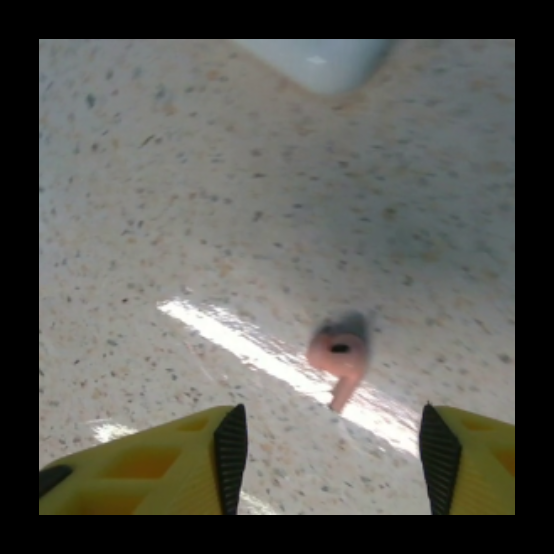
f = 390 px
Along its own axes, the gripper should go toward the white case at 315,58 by 1 centimetre left and 8 centimetres up.
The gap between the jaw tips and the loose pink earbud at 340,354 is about 4 centimetres.
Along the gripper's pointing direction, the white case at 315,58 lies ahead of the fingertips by 6 centimetres.
